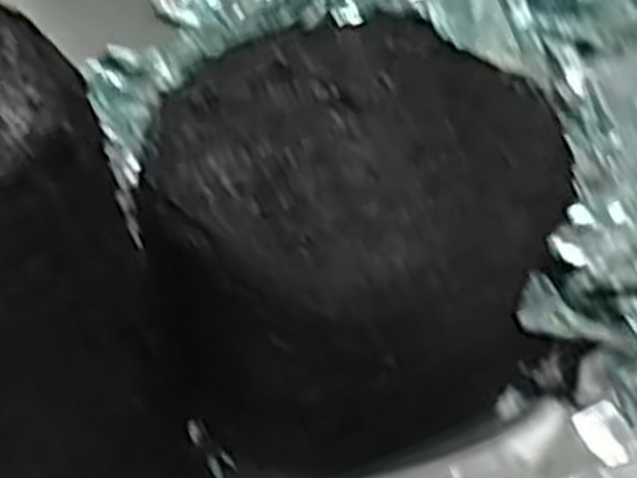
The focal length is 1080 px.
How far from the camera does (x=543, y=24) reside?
0.77 metres

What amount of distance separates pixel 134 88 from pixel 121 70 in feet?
0.06

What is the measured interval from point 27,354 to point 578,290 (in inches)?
13.70

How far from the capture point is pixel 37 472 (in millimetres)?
503

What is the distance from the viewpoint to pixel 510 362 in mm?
632

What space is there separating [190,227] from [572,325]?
23.5 centimetres

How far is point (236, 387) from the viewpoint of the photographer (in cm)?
56.9

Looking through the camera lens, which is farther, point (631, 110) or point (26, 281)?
point (631, 110)

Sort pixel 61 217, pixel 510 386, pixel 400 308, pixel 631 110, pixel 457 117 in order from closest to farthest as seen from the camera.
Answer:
pixel 61 217 → pixel 400 308 → pixel 457 117 → pixel 510 386 → pixel 631 110

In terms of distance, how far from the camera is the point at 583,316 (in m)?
0.65

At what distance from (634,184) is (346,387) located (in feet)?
0.94

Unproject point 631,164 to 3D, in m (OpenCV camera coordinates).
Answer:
(0.200, -0.048, 0.733)

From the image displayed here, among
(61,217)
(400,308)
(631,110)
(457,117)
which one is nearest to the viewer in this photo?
(61,217)

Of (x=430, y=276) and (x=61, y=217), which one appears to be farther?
(x=430, y=276)

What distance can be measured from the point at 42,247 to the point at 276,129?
7.47 inches

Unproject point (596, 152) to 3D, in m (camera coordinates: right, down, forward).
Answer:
(0.177, -0.056, 0.729)

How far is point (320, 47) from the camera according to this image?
62.3 cm

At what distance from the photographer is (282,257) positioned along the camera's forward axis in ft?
1.67

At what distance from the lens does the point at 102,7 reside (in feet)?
3.17

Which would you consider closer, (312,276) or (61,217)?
(61,217)

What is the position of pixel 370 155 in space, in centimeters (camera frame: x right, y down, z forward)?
(2.6, -4.3, 56.0)

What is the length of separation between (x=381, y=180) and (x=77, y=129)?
6.79 inches

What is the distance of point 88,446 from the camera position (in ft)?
1.72
